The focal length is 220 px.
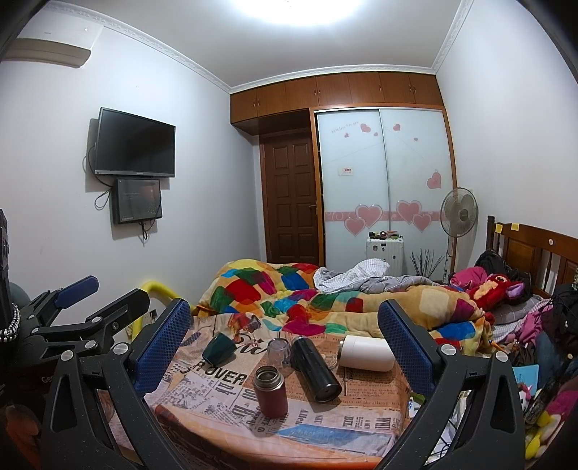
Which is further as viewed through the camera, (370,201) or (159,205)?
(370,201)

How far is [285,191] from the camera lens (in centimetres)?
310.9

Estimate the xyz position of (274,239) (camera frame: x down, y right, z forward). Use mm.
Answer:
(2, -107, 3279)

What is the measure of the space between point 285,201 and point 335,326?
2.469 meters

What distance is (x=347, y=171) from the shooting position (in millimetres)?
2216

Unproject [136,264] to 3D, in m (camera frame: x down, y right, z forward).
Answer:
(0.174, -1.013, 1.307)

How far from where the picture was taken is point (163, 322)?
9.5cm

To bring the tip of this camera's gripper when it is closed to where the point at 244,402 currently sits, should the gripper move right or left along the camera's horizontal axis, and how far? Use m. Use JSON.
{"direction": "left", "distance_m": 0.087}

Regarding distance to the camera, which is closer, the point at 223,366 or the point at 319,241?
the point at 223,366

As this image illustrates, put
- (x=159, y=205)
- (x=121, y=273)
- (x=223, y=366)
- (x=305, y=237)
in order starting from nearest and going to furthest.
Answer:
(x=223, y=366)
(x=121, y=273)
(x=159, y=205)
(x=305, y=237)

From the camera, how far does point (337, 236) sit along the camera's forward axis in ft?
7.747

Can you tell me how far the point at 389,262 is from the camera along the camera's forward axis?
6.161 ft

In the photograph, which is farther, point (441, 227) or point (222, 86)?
point (222, 86)

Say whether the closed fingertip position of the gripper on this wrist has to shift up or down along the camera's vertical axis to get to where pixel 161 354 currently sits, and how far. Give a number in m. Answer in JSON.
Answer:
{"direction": "down", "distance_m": 0.018}

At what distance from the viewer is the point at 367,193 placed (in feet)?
7.164

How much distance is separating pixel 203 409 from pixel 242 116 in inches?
111.60

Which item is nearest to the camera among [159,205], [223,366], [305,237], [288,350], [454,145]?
[288,350]

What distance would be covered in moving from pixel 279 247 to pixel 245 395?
112.65 inches

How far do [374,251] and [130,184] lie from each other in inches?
80.00

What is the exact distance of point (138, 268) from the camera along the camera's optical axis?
132.6 cm

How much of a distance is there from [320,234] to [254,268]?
1251mm

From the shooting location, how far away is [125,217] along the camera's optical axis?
3.817ft

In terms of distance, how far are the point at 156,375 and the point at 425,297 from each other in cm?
89.6

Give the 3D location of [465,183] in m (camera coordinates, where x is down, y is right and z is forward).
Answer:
(-0.549, 1.812, 1.609)

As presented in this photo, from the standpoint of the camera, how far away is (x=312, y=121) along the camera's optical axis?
219.9 centimetres

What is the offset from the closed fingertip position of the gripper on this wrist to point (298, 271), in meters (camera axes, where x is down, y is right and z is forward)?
(0.160, 0.097, 1.225)

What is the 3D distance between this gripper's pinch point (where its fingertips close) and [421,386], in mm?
90
